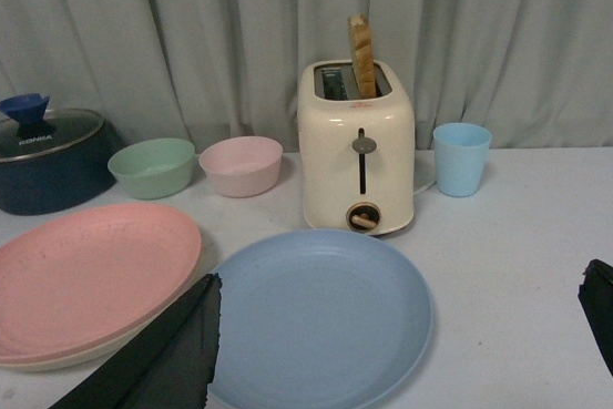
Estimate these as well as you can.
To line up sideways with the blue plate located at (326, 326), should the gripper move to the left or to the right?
left

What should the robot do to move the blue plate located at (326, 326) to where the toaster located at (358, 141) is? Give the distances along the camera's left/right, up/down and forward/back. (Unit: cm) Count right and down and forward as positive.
[+3, -18, +4]

